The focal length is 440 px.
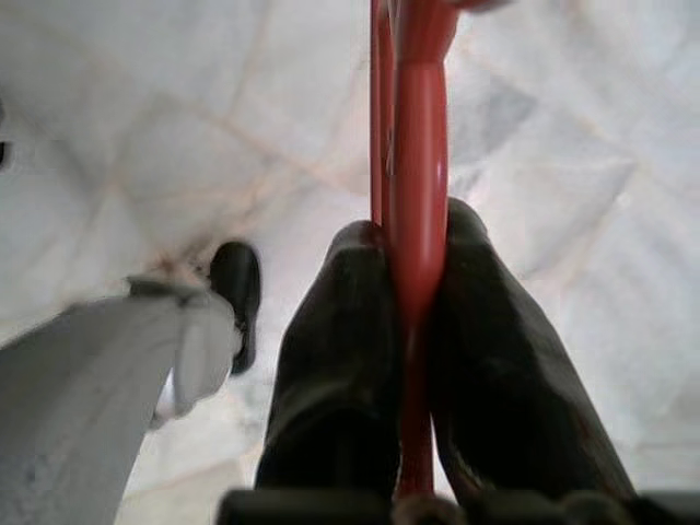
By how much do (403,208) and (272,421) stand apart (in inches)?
1.46

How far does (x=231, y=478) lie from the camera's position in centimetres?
66.8

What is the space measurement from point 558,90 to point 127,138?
627 mm

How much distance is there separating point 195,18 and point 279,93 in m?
0.155

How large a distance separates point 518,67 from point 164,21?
0.511 metres

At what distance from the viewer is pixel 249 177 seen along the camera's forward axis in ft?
2.056

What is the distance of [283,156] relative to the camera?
0.628 meters

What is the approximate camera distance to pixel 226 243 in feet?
2.061

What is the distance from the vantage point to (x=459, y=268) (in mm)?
69

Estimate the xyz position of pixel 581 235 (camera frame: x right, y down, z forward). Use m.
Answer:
(0.351, -0.033, 0.674)

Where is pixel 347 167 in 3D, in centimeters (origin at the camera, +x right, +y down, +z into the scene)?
(-0.7, -12.8, 63.3)

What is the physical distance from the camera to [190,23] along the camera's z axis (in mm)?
613

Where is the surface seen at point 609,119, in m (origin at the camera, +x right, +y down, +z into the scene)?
(0.387, -0.206, 0.661)

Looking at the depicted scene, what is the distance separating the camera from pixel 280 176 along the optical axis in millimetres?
630

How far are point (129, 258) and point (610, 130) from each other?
0.732 metres

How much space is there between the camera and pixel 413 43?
63 millimetres

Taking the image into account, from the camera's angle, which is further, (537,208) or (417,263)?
(537,208)

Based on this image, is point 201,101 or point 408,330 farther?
point 201,101

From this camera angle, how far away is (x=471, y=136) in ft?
2.125

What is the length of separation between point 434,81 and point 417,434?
2.13 inches
